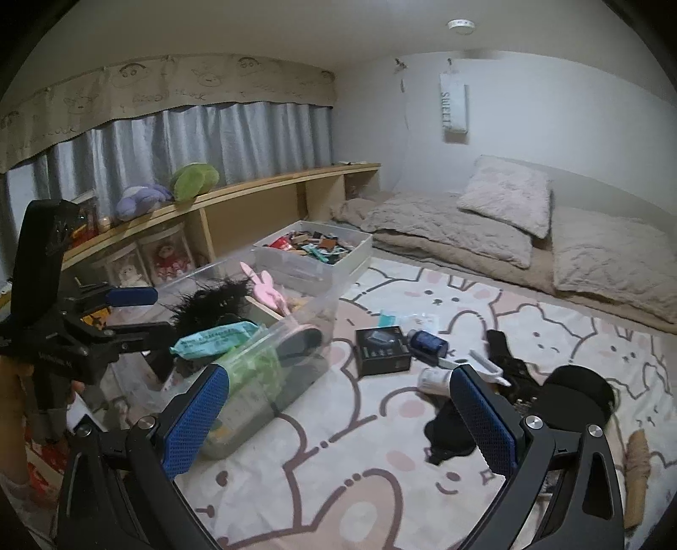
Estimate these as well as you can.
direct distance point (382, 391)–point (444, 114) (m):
1.162
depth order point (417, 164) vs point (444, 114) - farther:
point (417, 164)
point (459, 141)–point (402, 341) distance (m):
1.080
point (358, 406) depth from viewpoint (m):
0.433
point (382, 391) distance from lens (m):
0.460
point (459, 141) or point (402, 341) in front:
point (402, 341)
